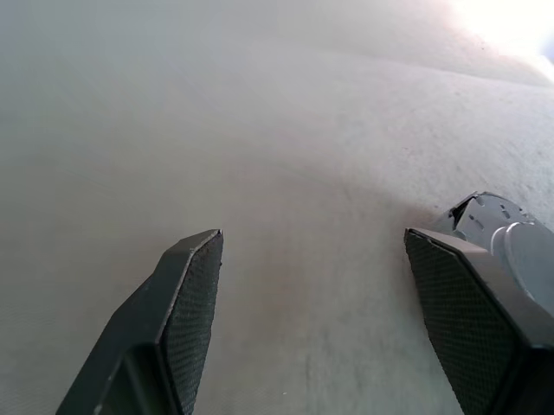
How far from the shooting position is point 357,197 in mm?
168

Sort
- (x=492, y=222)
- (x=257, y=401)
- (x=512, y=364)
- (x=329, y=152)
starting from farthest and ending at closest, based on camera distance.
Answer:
(x=329, y=152) → (x=492, y=222) → (x=257, y=401) → (x=512, y=364)

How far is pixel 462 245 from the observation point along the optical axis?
0.080m

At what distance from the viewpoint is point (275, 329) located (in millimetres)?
104

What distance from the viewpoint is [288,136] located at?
178mm

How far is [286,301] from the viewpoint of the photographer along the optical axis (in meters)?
0.113

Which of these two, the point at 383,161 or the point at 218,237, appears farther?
the point at 383,161

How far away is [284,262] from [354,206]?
0.055m

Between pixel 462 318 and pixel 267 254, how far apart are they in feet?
0.224

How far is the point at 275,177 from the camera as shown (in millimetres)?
155

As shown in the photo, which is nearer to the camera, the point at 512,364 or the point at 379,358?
the point at 512,364

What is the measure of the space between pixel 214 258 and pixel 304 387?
1.85 inches

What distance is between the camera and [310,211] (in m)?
0.149

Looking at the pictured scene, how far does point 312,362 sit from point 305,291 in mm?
24

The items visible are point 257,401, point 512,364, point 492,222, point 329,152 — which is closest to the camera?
point 512,364

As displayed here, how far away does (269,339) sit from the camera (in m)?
0.101

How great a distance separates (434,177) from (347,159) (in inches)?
2.08

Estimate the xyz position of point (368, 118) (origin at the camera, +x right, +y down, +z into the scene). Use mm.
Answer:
(57, -58, 216)

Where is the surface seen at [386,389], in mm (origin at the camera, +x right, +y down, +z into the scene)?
(34, 56, 105)

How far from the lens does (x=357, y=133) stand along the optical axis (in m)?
0.202

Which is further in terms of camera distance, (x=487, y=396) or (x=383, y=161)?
(x=383, y=161)

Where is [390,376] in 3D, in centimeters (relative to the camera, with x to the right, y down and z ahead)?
(3.6, 5.4, 10.8)
